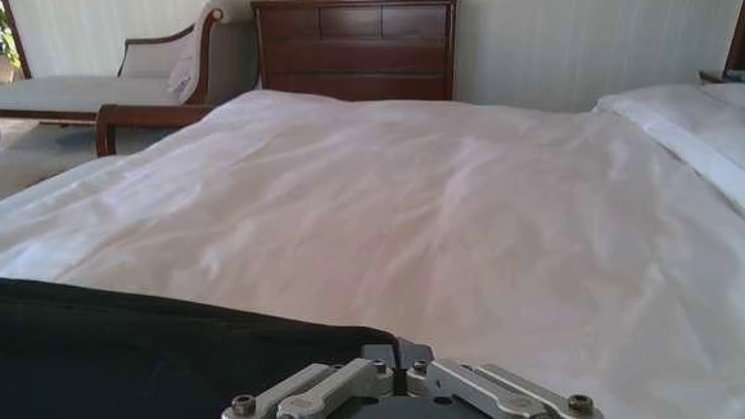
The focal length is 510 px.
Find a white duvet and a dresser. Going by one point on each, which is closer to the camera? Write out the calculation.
White duvet: pixel (545, 246), depth ≈ 60.3 cm
Dresser: pixel (351, 46), depth ≈ 278.1 cm
Comparison: 60.3 < 278.1
Closer to the camera: white duvet
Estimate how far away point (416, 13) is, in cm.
265.3
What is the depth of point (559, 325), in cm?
47.4
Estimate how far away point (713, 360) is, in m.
0.425
